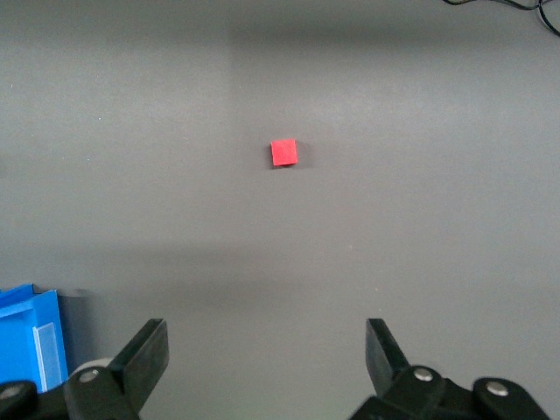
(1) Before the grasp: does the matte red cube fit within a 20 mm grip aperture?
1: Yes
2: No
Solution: 2
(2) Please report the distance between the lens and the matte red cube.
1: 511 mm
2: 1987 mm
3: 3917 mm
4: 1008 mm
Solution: 1
